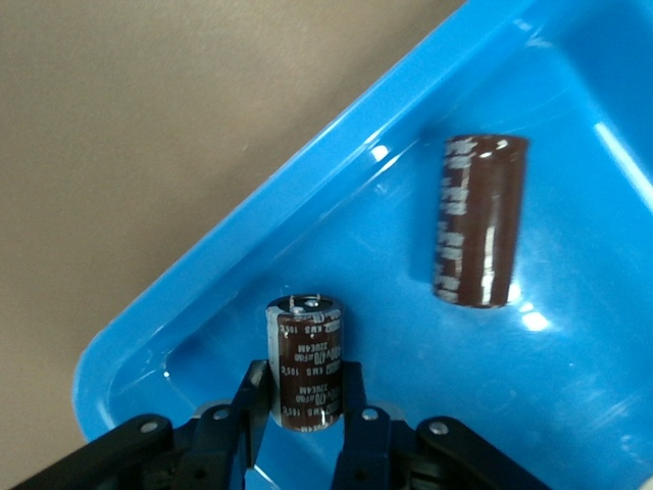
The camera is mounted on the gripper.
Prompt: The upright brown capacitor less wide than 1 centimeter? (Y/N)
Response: N

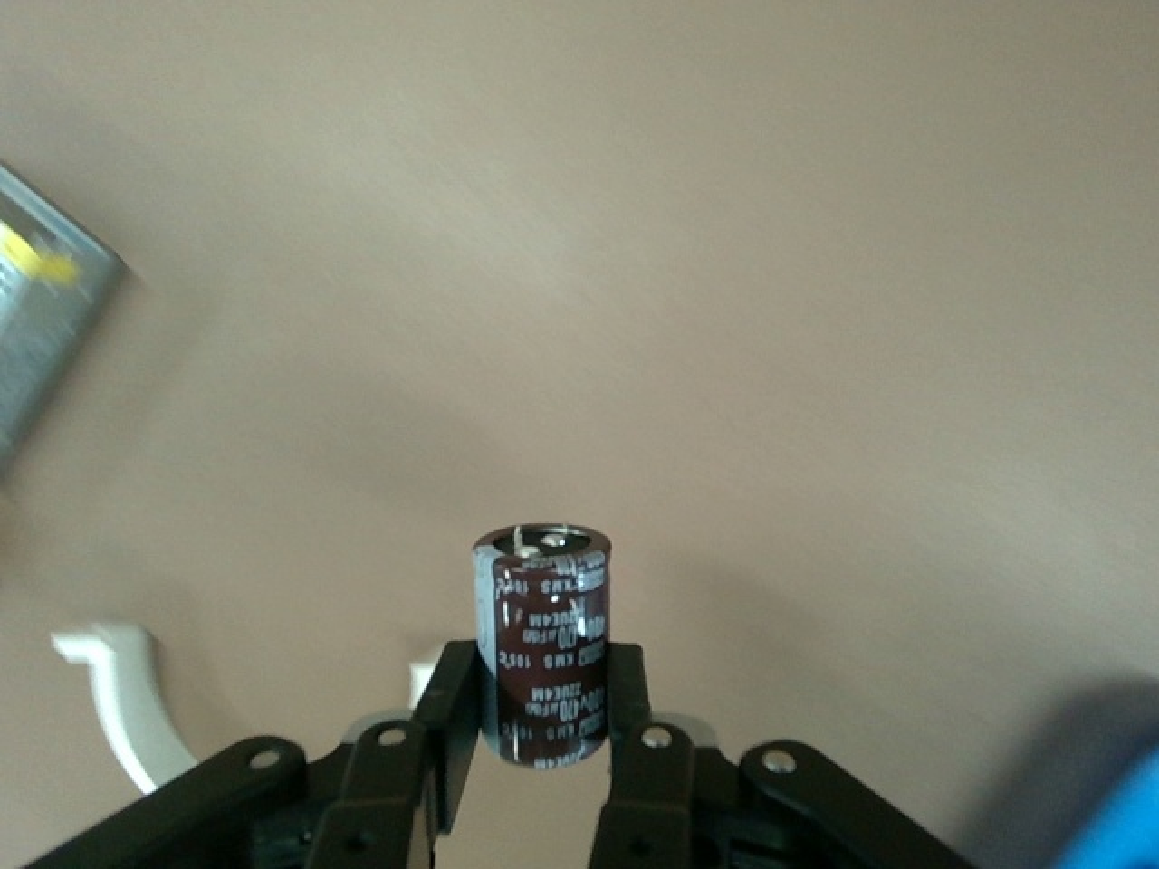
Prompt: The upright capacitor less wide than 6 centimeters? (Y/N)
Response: Y

